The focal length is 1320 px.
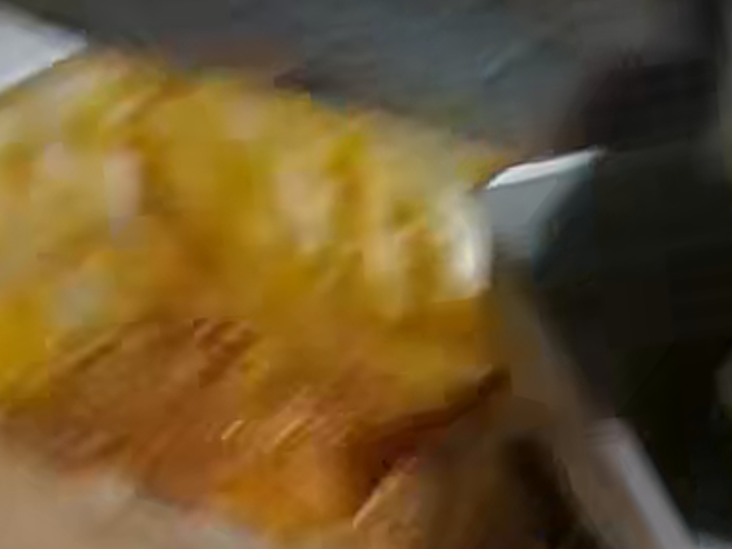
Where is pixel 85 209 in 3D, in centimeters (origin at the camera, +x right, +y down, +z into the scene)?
(-17.0, -3.9, 85.3)

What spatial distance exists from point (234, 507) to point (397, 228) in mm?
194

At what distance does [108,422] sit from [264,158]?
0.594 feet

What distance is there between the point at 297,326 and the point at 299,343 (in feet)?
0.04

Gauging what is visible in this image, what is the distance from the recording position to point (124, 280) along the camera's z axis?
0.93 metres

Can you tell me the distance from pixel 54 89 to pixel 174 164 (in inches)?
3.22

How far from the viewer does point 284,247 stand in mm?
838

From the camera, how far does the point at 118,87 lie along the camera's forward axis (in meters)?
0.86

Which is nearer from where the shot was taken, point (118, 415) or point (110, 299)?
point (118, 415)

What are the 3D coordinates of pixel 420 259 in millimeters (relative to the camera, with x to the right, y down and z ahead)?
(34, -9, 806)

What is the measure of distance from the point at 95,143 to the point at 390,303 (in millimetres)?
209

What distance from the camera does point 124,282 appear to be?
930mm

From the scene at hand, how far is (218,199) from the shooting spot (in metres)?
0.85

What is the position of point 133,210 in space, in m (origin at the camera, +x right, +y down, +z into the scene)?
(-0.147, -0.040, 0.888)

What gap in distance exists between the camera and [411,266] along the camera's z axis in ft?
2.65

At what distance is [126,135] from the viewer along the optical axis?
0.87 meters

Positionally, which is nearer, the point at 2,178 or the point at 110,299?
the point at 2,178

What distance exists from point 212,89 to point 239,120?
0.02 m

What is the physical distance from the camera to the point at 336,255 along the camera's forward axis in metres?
0.82

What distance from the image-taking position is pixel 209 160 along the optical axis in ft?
2.75
